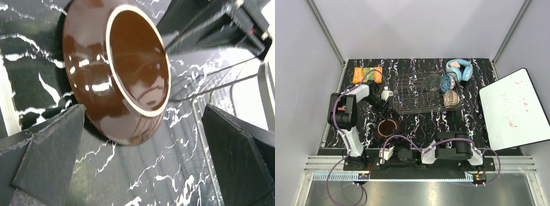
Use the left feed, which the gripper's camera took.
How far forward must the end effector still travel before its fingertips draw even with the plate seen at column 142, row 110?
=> 1.2 cm
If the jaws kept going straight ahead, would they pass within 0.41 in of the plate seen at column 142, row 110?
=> no
